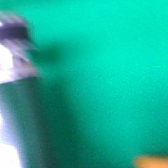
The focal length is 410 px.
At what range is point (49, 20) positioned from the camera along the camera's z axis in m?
0.244

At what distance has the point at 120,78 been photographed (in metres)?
0.241

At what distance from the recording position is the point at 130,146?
23.5 cm

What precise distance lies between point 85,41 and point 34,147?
8.2cm

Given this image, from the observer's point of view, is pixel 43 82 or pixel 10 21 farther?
pixel 43 82

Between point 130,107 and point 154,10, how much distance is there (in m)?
0.060

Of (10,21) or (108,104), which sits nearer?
(10,21)

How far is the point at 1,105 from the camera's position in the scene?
0.188m

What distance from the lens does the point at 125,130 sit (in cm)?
23.6

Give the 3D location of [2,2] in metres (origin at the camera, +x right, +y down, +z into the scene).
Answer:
(-0.045, -0.045, 0.231)

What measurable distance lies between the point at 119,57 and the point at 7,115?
8.4cm

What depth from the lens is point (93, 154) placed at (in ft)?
0.765

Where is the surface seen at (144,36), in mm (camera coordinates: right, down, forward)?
(36, -28, 245)

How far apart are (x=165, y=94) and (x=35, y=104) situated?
0.283 feet

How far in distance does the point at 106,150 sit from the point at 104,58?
0.174 feet

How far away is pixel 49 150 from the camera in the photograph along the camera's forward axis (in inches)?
7.43

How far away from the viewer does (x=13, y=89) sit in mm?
189

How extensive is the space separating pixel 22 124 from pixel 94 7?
0.093 metres

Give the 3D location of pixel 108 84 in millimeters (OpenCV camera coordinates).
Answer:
(14, 0, 240)

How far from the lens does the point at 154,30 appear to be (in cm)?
24.5
